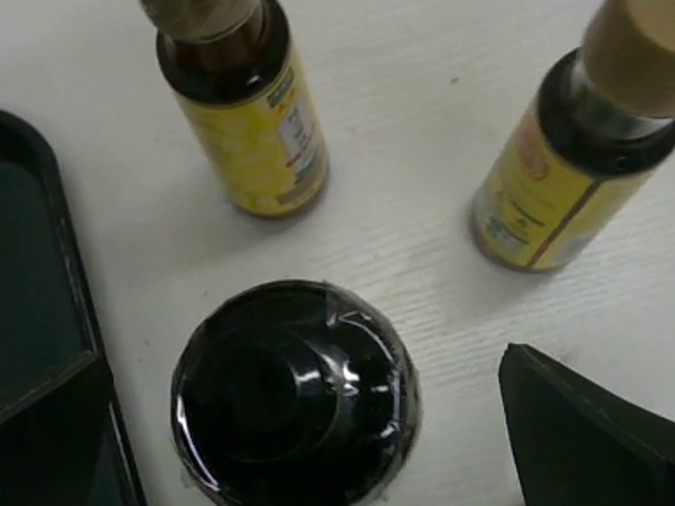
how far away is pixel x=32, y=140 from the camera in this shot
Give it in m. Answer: about 0.269 m
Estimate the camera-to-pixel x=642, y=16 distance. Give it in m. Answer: about 0.127 m
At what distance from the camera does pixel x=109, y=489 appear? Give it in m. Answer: about 0.257 m
